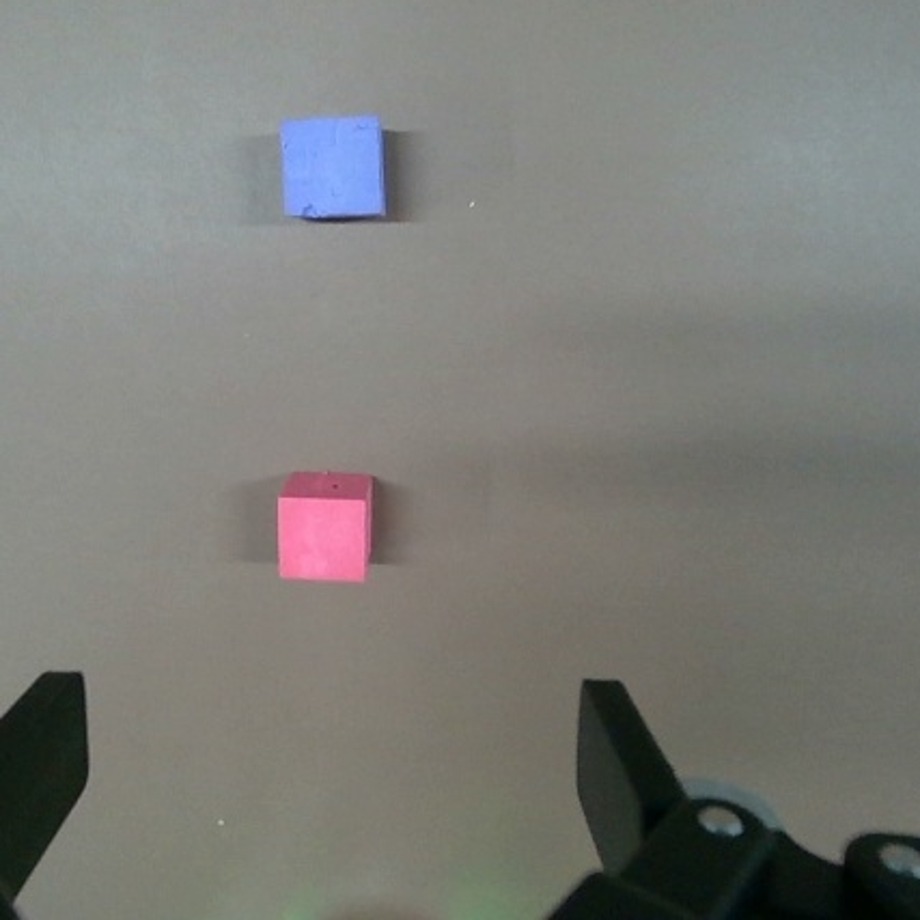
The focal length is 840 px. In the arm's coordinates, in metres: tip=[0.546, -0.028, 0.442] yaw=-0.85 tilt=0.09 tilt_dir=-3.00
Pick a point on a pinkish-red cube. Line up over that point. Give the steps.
Pinkish-red cube: at (324, 505)
Where the gripper would land: (402, 396)
Offset right in the image ≈ -0.052 m
Offset up in the image ≈ -0.066 m
Image right, in the arm's axes = (cos(yaw), sin(yaw)) = (cos(-0.85), sin(-0.85)) = (0.660, -0.751)
Image up, in the arm's axes = (-sin(yaw), cos(yaw)) = (0.751, 0.660)
Move = offset right × image right + offset up × image up = -0.052 × (0.660, -0.751) + (-0.066) × (0.751, 0.660) = (-0.084, -0.005) m
New position = tip + move = (0.546, -0.028) + (-0.084, -0.005) = (0.462, -0.033) m
Length of the move = √((-0.084)² + (-0.005)²) = 0.084 m
Lined up before moving (within 0.02 m)? 0.084 ≥ 0.02, so no
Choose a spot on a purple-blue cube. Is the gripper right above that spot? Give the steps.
Purple-blue cube: at (332, 154)
Where the gripper would land: (402, 396)
Offset right in the image ≈ -0.038 m
Offset up in the image ≈ 0.161 m
Image right, in the arm's axes = (cos(yaw), sin(yaw)) = (cos(-0.85), sin(-0.85)) = (0.660, -0.751)
Image up, in the arm's axes = (-sin(yaw), cos(yaw)) = (0.751, 0.660)
Move = offset right × image right + offset up × image up = -0.038 × (0.660, -0.751) + 0.161 × (0.751, 0.660) = (0.096, 0.135) m
New position = tip + move = (0.546, -0.028) + (0.096, 0.135) = (0.642, 0.107) m
Length of the move = √(0.096² + 0.135²) = 0.166 m
Lined up (within 0.02 m)? 0.166 ≥ 0.02, so no
